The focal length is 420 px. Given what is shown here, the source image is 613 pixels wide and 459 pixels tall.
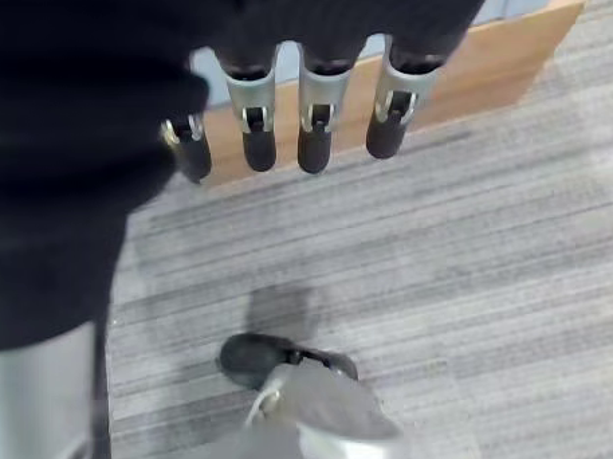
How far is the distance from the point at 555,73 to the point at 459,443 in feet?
1.76

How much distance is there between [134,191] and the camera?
6.5 cm

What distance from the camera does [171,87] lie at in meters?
0.06

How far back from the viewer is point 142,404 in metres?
0.56

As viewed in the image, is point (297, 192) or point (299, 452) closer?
point (299, 452)

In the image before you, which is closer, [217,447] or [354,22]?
[354,22]

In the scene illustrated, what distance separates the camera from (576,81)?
2.184 ft

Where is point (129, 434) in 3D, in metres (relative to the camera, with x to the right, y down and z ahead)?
(-0.239, 0.277, 0.551)

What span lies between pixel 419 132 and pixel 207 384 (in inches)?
18.74

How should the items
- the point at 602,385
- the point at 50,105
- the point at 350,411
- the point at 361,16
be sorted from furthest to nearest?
the point at 602,385
the point at 350,411
the point at 361,16
the point at 50,105

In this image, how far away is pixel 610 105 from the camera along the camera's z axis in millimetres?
649

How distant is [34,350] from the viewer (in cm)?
6.0

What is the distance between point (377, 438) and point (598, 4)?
0.75 metres

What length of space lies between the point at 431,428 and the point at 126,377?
40.3 cm

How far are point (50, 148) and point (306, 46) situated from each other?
73 millimetres

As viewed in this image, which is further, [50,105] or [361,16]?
[361,16]

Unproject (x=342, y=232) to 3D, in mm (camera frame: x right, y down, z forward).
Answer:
(51, 5, 611)

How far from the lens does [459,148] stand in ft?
2.13

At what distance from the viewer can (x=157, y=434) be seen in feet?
1.80

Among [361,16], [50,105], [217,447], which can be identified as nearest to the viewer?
[50,105]

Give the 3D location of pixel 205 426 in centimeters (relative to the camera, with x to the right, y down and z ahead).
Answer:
(-13.2, 25.8, 54.5)

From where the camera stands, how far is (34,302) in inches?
2.25

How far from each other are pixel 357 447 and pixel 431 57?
8.88 inches
